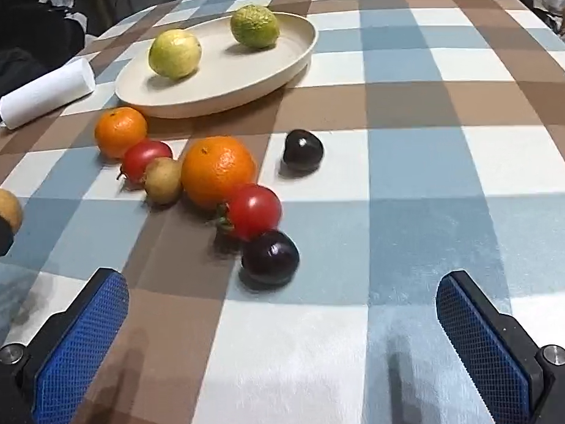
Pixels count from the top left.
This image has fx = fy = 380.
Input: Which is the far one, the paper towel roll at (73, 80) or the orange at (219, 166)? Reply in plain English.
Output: The paper towel roll lies farther out.
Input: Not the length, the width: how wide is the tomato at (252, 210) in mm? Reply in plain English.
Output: I'd put it at 27 millimetres.
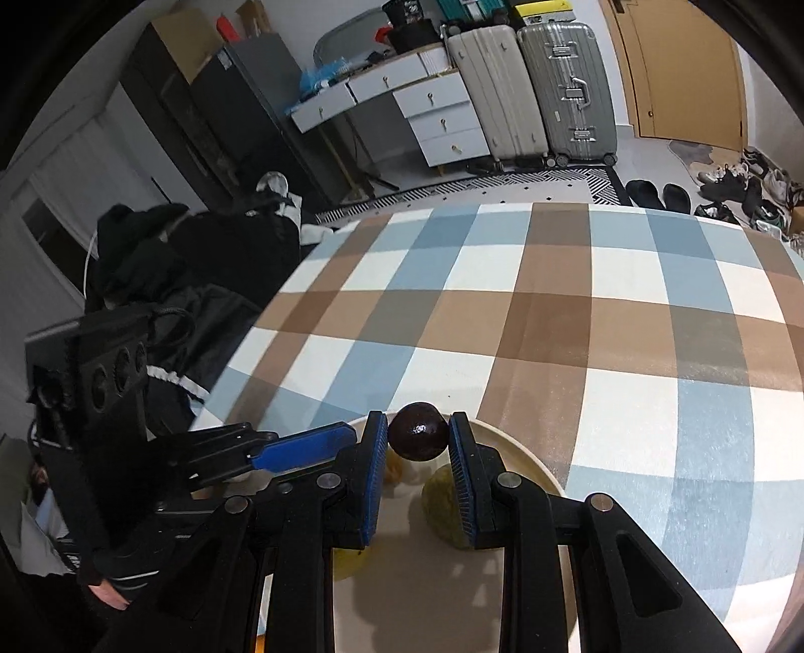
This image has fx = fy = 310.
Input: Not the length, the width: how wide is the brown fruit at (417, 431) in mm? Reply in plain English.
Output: I'd put it at 23 millimetres.
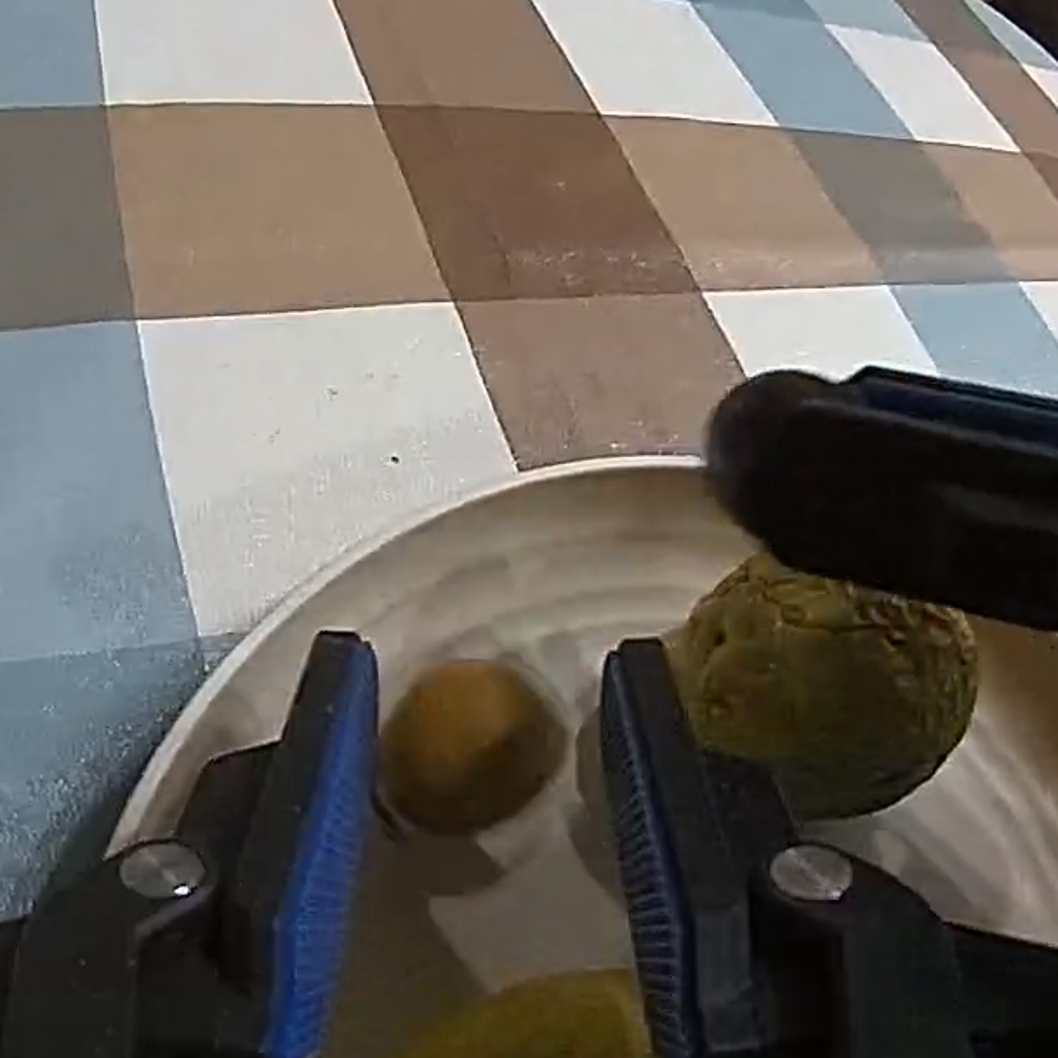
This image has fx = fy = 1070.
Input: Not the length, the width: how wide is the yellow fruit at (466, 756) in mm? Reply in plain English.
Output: I'd put it at 28 millimetres.
